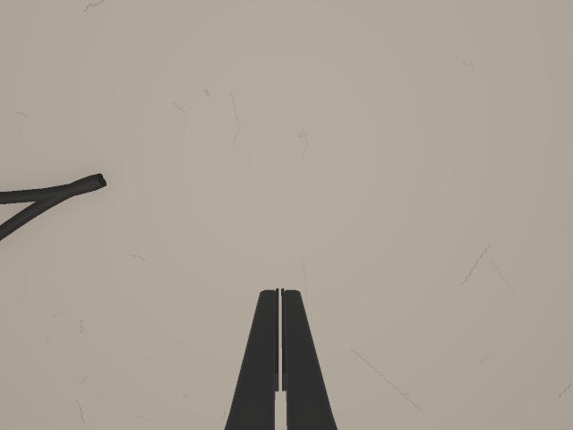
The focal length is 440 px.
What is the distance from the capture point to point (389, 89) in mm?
168

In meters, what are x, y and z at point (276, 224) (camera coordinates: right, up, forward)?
(-0.005, -0.004, 0.189)

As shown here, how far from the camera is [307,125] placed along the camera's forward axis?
0.174 meters

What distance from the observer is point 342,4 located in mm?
158

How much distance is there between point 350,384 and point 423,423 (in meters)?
0.046

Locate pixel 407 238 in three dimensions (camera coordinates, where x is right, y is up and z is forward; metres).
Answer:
(0.053, -0.010, 0.189)

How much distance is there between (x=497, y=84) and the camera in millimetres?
166

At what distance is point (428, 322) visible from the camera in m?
0.204

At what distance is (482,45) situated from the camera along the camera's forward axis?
0.162 m

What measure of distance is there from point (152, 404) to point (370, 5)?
0.698 feet

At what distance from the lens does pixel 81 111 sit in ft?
0.573

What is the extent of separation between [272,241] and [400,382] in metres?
0.098

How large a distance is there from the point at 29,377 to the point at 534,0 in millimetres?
281

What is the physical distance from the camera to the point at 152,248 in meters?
0.195

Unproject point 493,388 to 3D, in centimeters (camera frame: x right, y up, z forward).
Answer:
(10.3, -8.6, 21.6)

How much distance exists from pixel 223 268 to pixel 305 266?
0.037m

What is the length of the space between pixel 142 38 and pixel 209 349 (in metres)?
0.142

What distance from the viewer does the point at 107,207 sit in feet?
0.620
